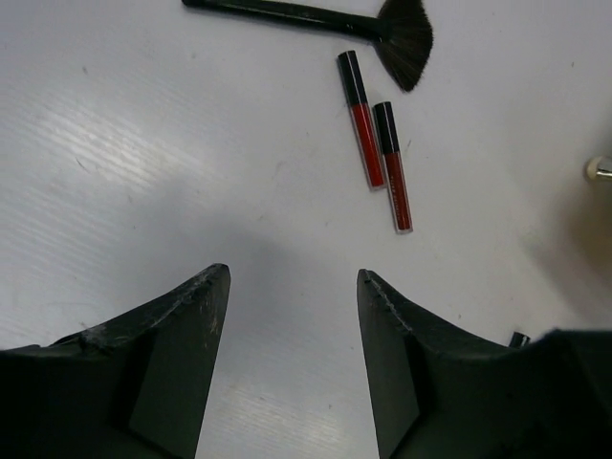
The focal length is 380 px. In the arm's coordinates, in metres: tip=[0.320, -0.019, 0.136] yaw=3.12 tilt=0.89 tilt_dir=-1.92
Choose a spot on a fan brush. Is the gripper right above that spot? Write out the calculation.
Fan brush: pixel (406, 44)
Where the gripper would land: (234, 247)
Error right in the image ~ 0.131 m
Error up in the image ~ 0.155 m
Image right, in the arm's axes = (cos(yaw), sin(yaw)) = (cos(3.12), sin(3.12)) = (-1.000, 0.022)
Image up, in the arm's axes = (-sin(yaw), cos(yaw)) = (-0.022, -1.000)
Move = error right * image right + error up * image up = 0.131 * (-1.000, 0.022) + 0.155 * (-0.022, -1.000) = (-0.134, -0.152) m
New position = tip + move = (0.320, -0.019) + (-0.134, -0.152) = (0.186, -0.171) m
Length of the move = sqrt((-0.134)**2 + (-0.152)**2) = 0.203 m
Lined up (within 0.02 m)? 0.203 >= 0.02, so no
